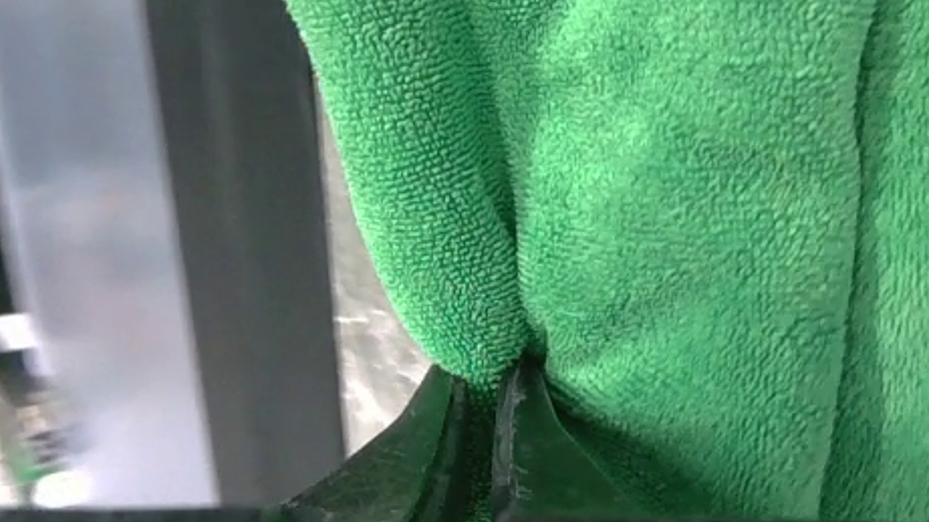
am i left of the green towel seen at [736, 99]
yes
